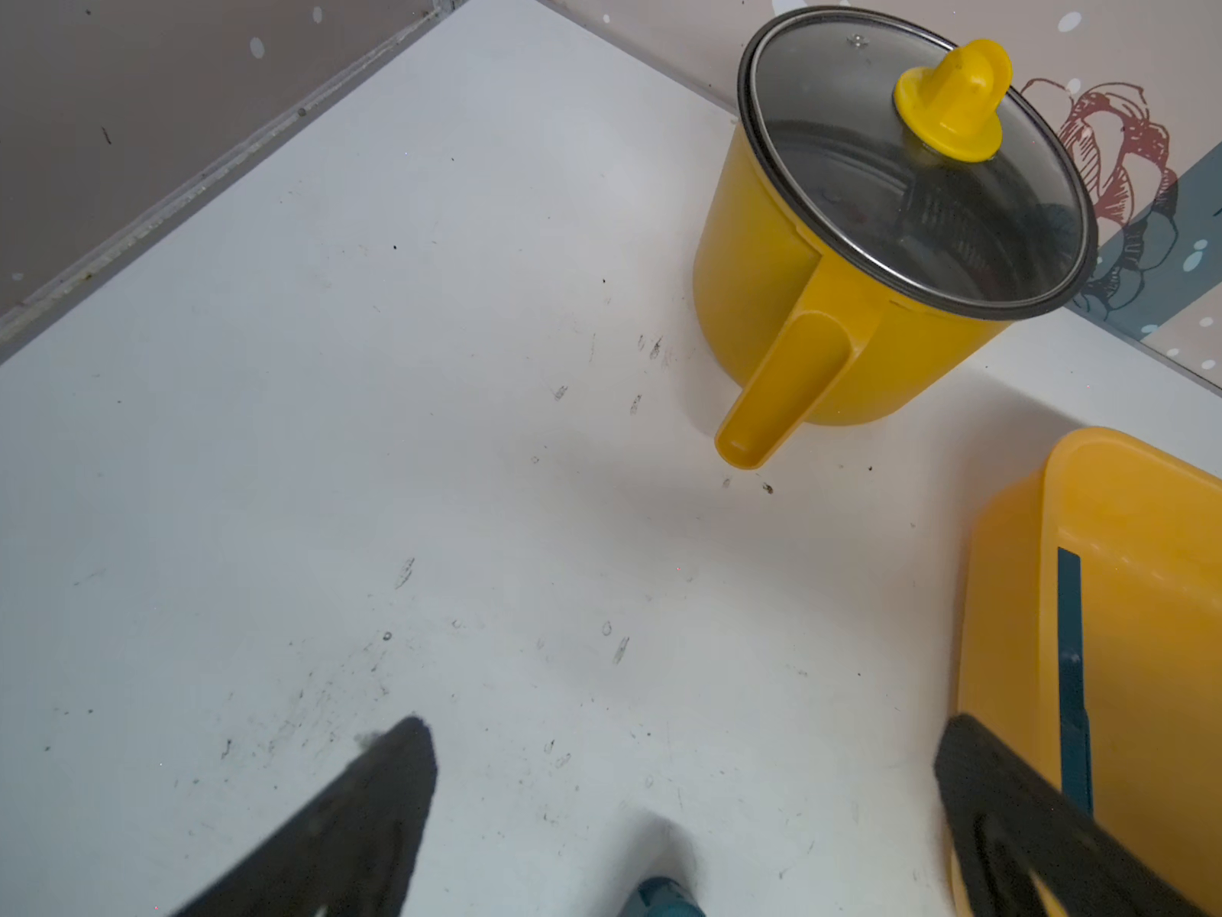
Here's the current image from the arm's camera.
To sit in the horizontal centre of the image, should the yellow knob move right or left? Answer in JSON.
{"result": "left"}
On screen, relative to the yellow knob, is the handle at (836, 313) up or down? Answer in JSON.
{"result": "down"}
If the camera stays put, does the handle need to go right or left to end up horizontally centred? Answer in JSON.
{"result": "left"}
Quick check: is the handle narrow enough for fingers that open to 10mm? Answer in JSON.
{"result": false}
